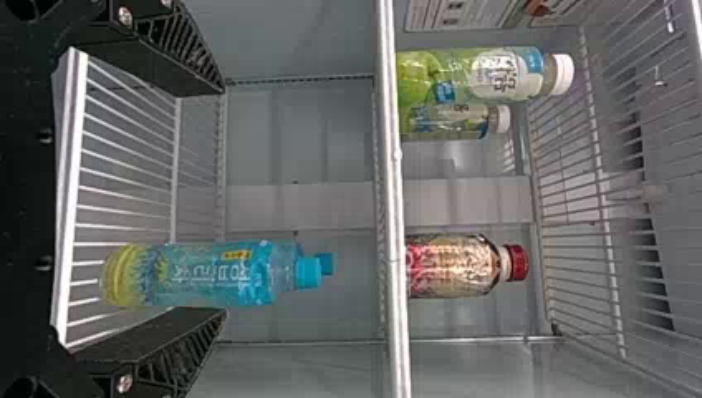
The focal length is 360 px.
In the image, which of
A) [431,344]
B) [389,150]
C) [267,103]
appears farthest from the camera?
[267,103]

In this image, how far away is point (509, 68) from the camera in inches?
13.27

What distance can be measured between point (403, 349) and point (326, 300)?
0.366m

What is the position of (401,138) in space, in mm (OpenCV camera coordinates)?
(65, -85, 518)

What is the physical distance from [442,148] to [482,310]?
300 mm

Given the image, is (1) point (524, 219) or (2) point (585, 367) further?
(1) point (524, 219)

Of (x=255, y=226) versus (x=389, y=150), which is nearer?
(x=389, y=150)

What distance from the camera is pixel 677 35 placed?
0.355 m

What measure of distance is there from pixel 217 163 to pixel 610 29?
656 millimetres

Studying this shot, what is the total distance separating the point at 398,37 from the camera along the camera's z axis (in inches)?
21.05

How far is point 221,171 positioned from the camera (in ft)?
2.135

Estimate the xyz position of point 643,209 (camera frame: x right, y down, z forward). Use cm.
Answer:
(49.7, 2.2, 61.8)

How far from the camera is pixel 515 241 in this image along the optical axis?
635 mm

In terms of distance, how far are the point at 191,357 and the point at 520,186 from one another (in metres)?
0.618

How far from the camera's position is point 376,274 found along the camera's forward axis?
644 millimetres

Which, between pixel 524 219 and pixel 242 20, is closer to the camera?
pixel 242 20

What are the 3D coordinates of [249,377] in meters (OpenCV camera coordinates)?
(-0.135, 0.226, 0.448)

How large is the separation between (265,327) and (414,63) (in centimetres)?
50.7

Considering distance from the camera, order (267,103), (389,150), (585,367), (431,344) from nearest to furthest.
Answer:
(389,150) → (585,367) → (431,344) → (267,103)

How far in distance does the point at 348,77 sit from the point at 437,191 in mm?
261

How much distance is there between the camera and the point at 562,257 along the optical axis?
1.849 ft

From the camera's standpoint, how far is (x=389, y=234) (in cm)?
30.1

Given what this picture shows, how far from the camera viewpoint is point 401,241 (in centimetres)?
30.0
